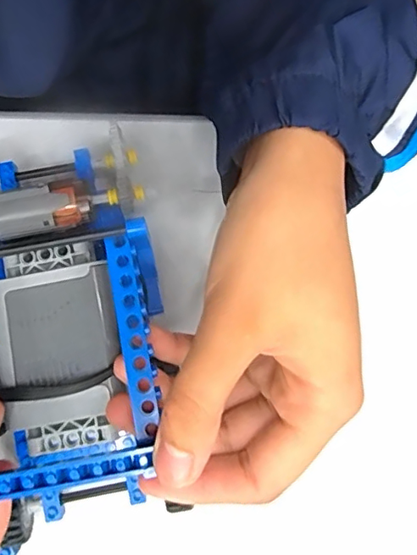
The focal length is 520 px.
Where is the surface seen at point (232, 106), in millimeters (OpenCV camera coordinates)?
(10, -72, 211)

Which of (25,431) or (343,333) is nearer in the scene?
(343,333)

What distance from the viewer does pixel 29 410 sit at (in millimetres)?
221

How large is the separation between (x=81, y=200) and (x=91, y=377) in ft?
0.261

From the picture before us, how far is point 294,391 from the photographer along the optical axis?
18.7 centimetres

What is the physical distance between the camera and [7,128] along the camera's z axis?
28.2 cm

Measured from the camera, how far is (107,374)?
225 millimetres

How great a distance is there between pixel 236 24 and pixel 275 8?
0.092 feet

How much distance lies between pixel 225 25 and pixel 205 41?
1.5 cm

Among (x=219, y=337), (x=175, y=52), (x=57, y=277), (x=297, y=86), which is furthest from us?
(x=175, y=52)

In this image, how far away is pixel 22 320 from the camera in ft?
0.735

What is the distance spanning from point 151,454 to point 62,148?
178mm

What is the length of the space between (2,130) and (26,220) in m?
0.083

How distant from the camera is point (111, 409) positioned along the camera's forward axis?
0.682 feet

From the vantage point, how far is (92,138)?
0.938 feet

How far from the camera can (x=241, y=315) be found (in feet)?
0.562

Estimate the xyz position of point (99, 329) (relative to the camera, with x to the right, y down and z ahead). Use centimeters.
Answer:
(-4.8, 2.1, 22.6)

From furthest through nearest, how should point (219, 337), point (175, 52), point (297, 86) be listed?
point (175, 52) > point (297, 86) > point (219, 337)

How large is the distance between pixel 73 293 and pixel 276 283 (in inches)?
3.84

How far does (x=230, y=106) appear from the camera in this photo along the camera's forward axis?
0.695 ft

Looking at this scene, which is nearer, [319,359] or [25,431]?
[319,359]

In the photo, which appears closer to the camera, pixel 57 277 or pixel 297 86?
pixel 297 86

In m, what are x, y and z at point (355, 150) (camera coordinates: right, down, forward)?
(0.056, -0.050, 0.202)
